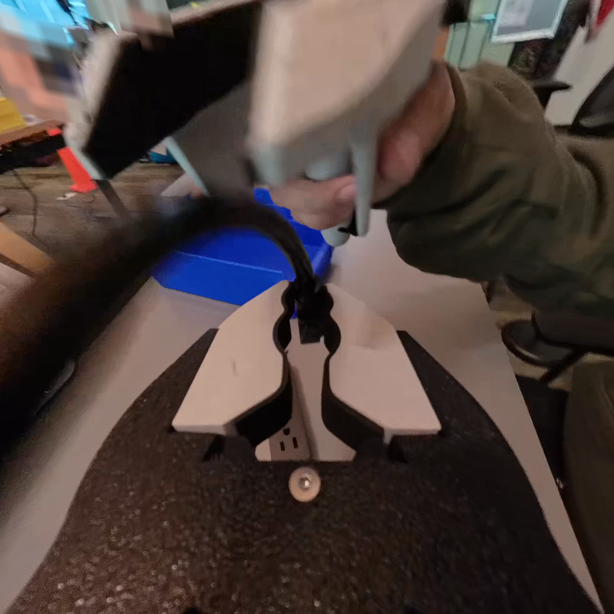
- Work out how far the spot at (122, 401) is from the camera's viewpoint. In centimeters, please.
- About 32.4 cm
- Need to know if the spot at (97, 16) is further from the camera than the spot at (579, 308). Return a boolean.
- True
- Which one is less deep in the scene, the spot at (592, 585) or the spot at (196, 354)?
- The spot at (196, 354)
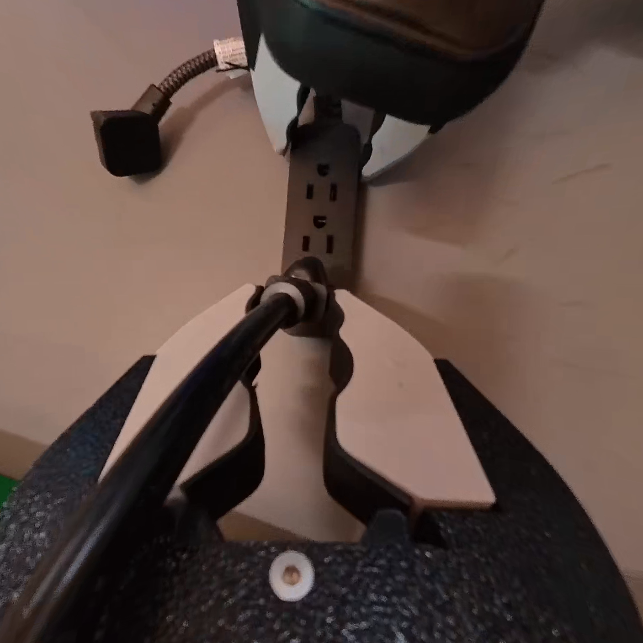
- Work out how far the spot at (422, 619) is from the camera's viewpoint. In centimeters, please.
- About 4.6 cm
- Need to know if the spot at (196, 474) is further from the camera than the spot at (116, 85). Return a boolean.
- False
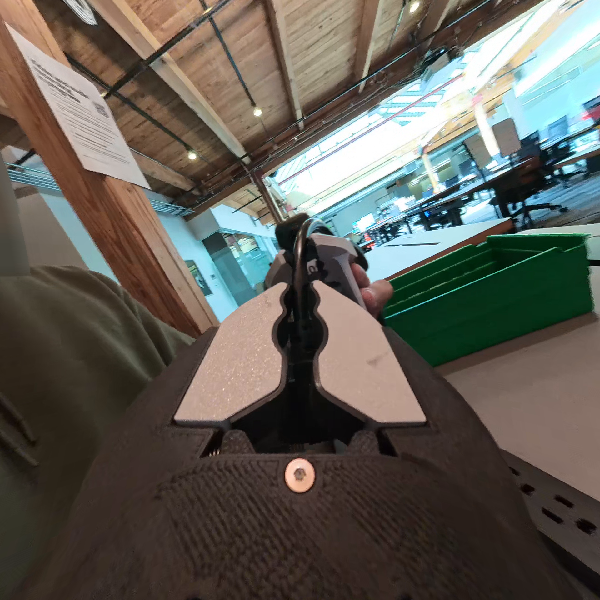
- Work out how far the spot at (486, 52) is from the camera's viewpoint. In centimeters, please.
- About 481.3 cm
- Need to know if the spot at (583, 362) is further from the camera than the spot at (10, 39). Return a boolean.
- False
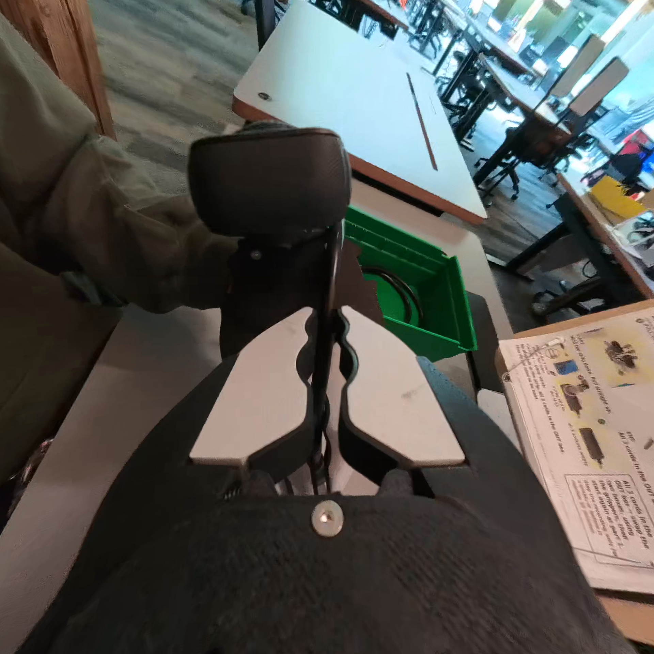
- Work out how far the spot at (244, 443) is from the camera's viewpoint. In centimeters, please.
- About 6.7 cm
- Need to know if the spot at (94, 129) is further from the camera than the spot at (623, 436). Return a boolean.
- False
